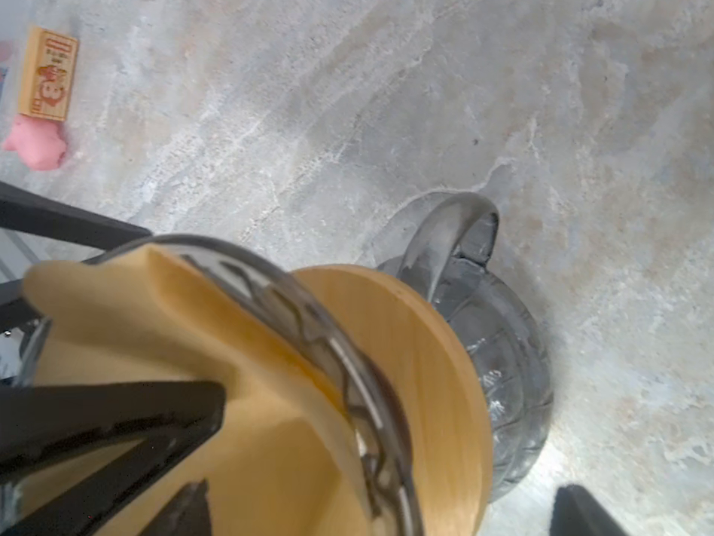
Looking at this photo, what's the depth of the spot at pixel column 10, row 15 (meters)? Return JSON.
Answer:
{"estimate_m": 0.478}
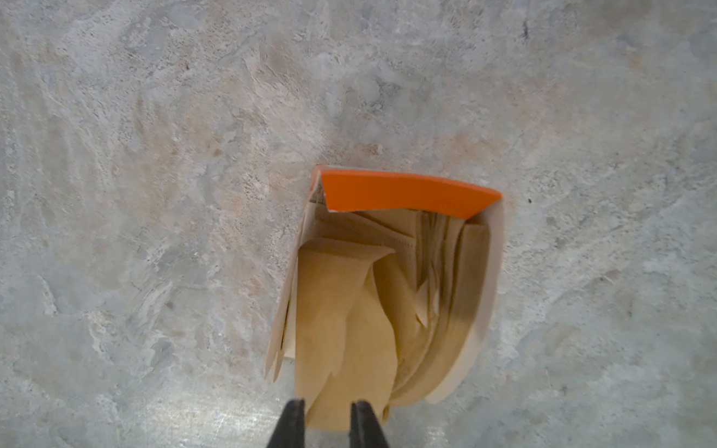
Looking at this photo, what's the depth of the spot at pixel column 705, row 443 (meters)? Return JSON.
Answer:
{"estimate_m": 0.240}
